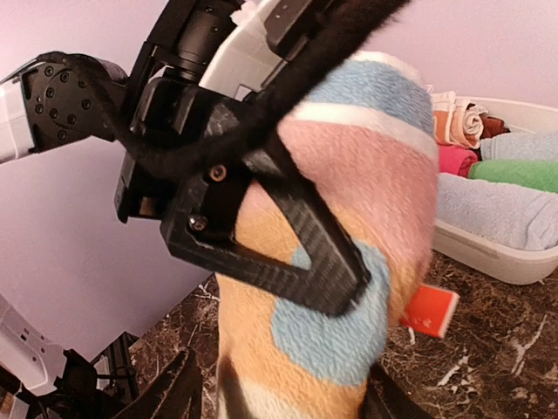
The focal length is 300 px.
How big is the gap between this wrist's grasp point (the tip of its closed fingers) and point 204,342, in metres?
0.359

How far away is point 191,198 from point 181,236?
0.016 m

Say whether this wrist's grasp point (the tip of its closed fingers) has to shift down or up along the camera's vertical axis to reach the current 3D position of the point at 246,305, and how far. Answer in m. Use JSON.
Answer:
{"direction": "up", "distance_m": 0.022}

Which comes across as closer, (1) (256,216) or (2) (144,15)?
(1) (256,216)

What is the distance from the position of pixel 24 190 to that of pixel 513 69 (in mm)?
825

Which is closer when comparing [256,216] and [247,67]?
[256,216]

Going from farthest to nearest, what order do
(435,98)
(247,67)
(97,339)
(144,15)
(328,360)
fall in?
1. (97,339)
2. (144,15)
3. (435,98)
4. (247,67)
5. (328,360)

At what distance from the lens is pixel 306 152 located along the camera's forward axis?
84 millimetres

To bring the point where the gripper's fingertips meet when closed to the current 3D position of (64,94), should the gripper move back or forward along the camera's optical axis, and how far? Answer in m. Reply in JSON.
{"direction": "forward", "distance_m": 0.047}

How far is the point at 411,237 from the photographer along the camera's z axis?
0.243 ft

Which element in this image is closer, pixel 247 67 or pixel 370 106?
pixel 370 106

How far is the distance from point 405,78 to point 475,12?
0.440 m

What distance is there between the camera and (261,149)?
0.089 meters

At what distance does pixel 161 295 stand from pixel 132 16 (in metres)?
0.531

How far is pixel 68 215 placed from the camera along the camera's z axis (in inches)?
17.33

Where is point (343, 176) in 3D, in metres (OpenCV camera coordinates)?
(0.020, -0.009, 0.080)

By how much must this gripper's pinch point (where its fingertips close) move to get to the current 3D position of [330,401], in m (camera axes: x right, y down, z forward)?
(0.015, -0.002, -0.027)

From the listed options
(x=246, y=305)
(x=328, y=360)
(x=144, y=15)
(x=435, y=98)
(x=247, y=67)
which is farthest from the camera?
(x=144, y=15)

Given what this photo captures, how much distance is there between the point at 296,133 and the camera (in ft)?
0.281

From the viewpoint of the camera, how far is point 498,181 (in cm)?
27.0

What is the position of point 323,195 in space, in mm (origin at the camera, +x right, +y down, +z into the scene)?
(15, -4, 82)

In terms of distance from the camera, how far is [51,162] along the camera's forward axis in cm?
40.7

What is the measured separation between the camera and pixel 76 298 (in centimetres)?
47.2

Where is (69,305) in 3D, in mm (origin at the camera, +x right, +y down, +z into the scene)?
(-390, 185, 468)

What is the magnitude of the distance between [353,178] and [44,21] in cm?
56.8

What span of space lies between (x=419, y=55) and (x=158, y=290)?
0.673m

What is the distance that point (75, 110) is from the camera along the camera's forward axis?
5.72 inches
